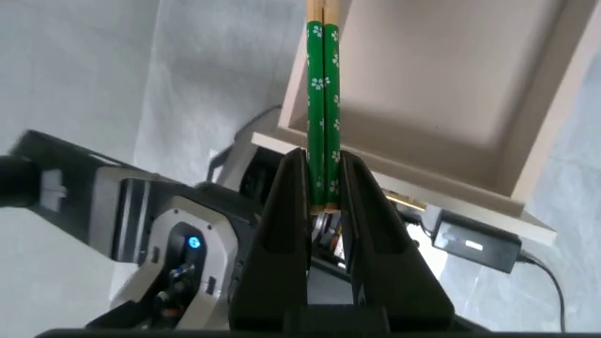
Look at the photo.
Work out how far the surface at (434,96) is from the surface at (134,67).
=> 108.5 cm
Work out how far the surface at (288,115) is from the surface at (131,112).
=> 99.0 cm
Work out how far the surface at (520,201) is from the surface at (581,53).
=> 17.7 cm
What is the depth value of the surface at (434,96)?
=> 52.1 cm
